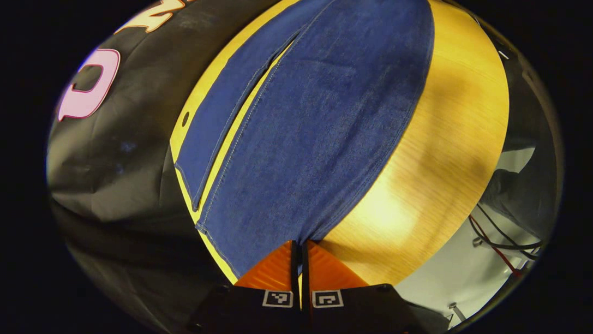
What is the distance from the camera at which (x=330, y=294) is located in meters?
0.058

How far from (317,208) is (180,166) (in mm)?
385

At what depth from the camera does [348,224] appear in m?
0.123

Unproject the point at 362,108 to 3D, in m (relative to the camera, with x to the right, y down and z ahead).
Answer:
(0.053, -0.054, 0.126)

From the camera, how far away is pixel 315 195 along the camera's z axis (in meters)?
0.142

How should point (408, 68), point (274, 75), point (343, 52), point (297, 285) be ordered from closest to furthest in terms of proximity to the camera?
point (297, 285) < point (408, 68) < point (343, 52) < point (274, 75)

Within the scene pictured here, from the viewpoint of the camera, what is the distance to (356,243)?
0.117 m

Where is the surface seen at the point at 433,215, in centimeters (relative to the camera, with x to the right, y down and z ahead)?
(9.2, 3.7, 8.7)

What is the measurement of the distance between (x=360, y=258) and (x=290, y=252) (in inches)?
2.17

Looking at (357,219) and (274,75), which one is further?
(274,75)

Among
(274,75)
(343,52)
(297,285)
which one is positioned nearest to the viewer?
(297,285)

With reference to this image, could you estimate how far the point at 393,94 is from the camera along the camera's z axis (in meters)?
0.112

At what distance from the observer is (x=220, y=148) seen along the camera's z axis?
25.1 centimetres

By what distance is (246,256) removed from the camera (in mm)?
184

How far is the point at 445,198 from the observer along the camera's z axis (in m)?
0.083

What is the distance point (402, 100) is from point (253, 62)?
0.258m

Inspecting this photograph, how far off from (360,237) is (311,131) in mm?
110

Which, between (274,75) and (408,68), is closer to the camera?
(408,68)

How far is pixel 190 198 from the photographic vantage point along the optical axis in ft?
0.976

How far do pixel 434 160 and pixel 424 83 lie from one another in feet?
0.235

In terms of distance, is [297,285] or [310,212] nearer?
[297,285]

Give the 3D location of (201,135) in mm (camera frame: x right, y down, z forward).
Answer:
(-188, -72, 305)
